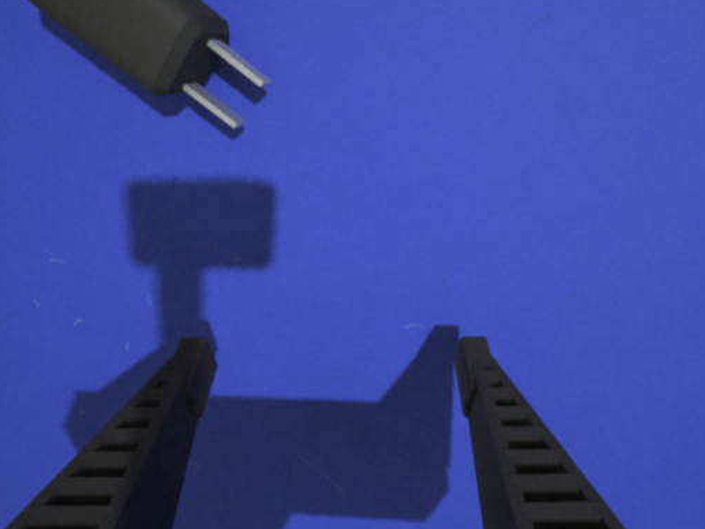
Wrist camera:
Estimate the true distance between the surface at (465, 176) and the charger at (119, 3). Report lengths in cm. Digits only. 9.3
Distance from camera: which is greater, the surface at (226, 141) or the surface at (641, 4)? surface at (226, 141)
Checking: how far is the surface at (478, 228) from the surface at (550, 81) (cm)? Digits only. 4.4
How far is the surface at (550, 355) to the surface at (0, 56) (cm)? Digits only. 19.0
